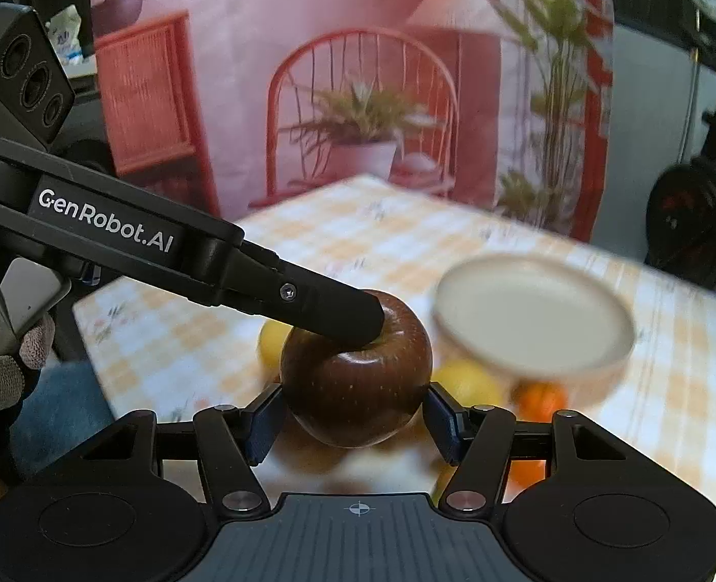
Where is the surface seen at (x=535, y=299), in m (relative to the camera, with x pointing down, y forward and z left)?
(0.008, 0.360, -0.181)

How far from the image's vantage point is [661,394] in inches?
9.45

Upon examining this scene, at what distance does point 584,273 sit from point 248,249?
1.245ft

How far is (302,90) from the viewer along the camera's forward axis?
0.676 meters

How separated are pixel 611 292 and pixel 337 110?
61.2cm

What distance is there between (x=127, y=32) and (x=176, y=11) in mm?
105

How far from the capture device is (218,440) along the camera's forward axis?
77 millimetres

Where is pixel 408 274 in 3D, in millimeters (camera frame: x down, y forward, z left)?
(-18, 425, -57)

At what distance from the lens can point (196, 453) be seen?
84 millimetres

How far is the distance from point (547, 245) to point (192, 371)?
0.463 meters

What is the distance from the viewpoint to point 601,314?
32.4 cm

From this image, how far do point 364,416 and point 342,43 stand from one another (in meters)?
0.742

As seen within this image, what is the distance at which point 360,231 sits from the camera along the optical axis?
530mm

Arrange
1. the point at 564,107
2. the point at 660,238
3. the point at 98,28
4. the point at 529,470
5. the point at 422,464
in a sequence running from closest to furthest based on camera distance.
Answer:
1. the point at 529,470
2. the point at 422,464
3. the point at 98,28
4. the point at 564,107
5. the point at 660,238

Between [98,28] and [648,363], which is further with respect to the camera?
[98,28]

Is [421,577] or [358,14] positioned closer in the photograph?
[421,577]

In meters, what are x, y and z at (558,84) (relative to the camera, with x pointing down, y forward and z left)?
(-0.516, 0.751, -0.498)

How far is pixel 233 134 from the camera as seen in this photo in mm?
692

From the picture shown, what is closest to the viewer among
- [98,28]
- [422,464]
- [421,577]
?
[421,577]

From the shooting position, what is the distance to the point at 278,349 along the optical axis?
268 mm

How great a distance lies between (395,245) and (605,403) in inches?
12.51

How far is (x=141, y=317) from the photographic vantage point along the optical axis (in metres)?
0.383

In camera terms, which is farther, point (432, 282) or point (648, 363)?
point (432, 282)
